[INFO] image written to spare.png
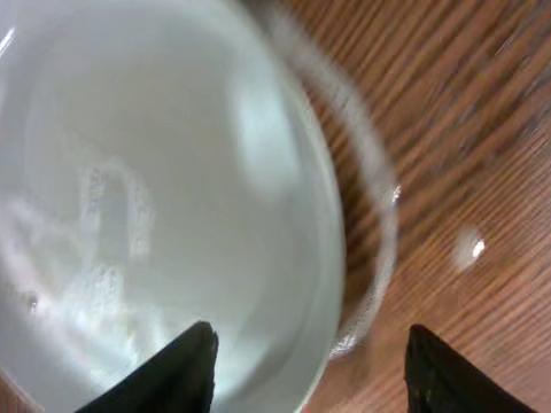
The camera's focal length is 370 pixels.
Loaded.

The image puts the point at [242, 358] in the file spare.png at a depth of one hundred twenty-one millimetres.
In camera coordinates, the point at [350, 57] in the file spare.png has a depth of one hundred three millimetres.
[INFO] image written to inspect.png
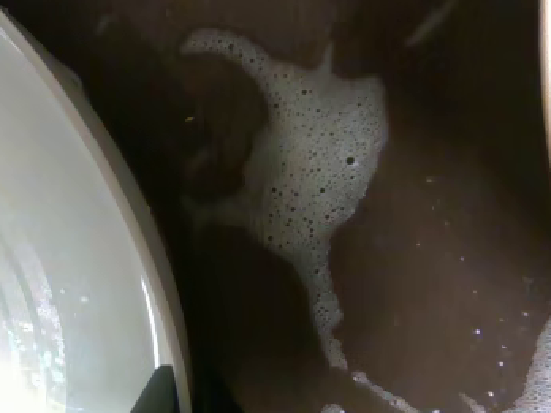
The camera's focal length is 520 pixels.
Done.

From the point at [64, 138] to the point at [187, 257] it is thirty-two millimetres.
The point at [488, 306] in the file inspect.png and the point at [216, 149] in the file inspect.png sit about forty-nine millimetres from each other.
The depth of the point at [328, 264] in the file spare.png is one hundred ten millimetres.
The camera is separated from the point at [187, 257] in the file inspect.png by ninety-four millimetres.
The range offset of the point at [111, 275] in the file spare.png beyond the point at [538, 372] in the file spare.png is thirty-four millimetres.
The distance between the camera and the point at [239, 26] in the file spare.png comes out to ninety-nine millimetres.
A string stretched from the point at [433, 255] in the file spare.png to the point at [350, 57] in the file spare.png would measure sixty-one millimetres.
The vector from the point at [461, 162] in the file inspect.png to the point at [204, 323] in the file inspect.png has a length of fifty-two millimetres.
